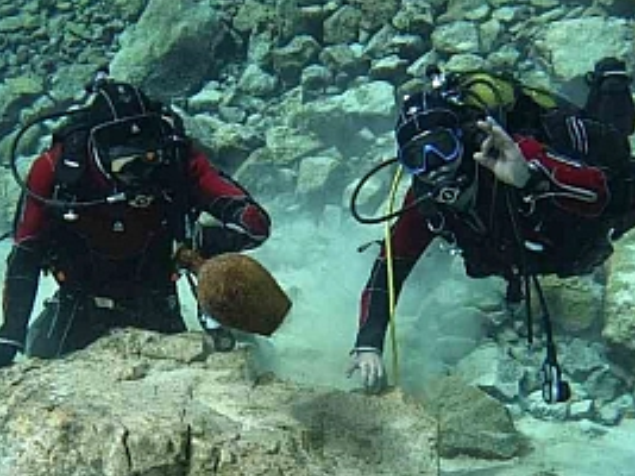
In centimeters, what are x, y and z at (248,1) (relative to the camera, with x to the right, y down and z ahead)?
(-83, -270, 914)

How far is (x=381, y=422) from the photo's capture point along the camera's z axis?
300 centimetres

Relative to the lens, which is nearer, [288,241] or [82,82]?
[288,241]

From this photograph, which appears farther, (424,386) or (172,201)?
(424,386)

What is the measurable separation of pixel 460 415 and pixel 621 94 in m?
2.12

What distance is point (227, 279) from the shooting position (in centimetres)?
284

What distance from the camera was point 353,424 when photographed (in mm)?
2951

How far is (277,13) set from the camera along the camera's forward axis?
880cm

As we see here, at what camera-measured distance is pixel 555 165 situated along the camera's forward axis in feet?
11.8

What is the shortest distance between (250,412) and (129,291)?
2.13 metres

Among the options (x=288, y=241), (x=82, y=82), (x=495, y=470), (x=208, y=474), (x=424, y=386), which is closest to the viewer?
(x=208, y=474)

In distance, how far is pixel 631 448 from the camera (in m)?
4.71

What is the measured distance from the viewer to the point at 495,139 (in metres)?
3.50

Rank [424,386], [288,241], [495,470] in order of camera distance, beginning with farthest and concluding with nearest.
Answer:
1. [288,241]
2. [424,386]
3. [495,470]

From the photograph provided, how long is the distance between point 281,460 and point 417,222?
2.27m

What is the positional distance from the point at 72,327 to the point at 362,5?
5.43 meters

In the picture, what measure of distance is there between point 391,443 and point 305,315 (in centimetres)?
362

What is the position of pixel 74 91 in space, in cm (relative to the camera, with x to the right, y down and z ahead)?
(-276, -162, 861)

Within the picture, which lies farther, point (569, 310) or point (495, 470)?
point (569, 310)

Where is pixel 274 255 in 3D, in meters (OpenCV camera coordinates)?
(-0.41, 0.19, 7.00)

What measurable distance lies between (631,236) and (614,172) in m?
1.91

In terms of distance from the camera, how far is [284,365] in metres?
5.76

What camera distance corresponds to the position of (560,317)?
5787mm
